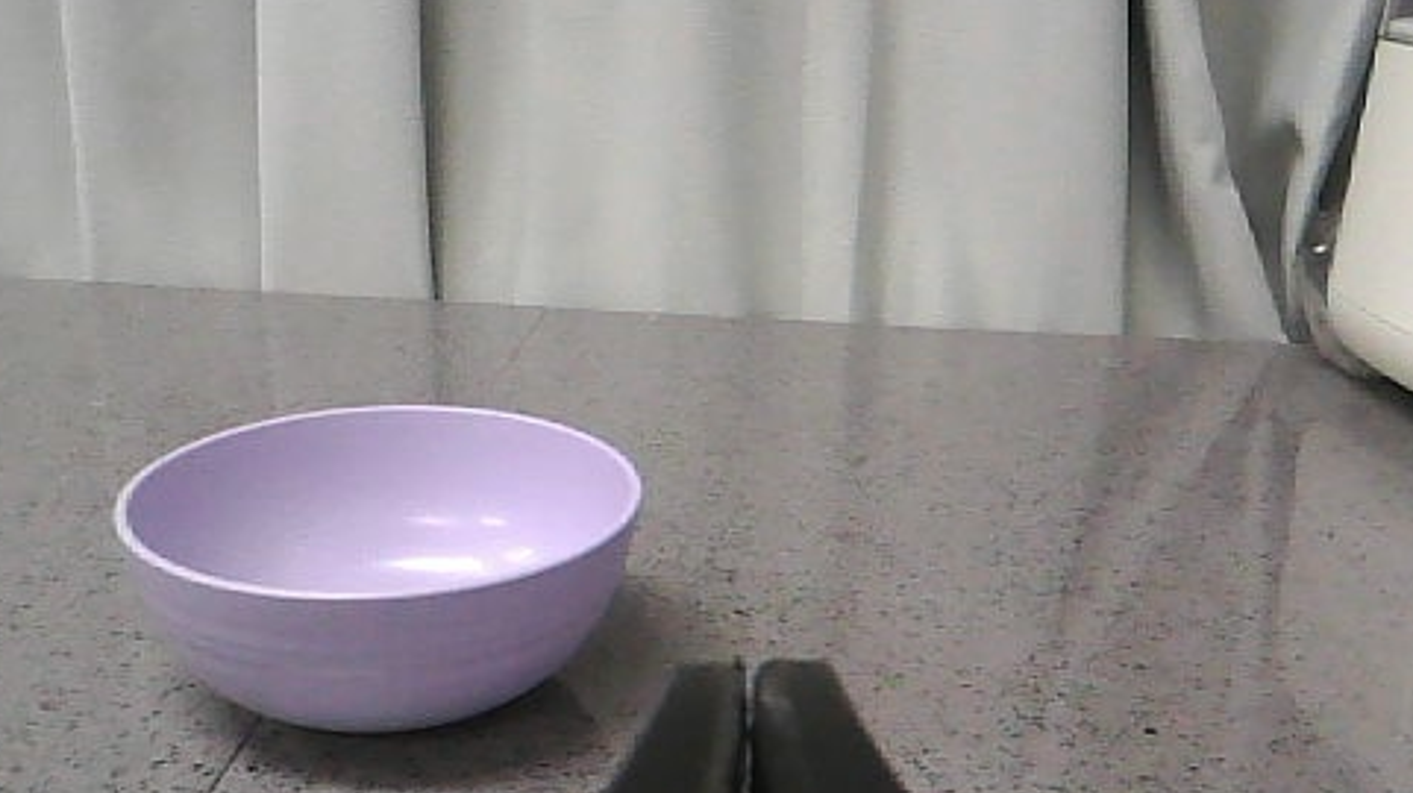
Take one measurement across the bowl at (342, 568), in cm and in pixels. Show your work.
Actual span ≈ 11.7 cm
Edge pixels: (133, 568), (624, 568)
Apparent span = 624 - 133 = 491 px
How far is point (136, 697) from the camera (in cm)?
39.6
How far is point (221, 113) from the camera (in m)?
0.79
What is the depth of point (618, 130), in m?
0.79
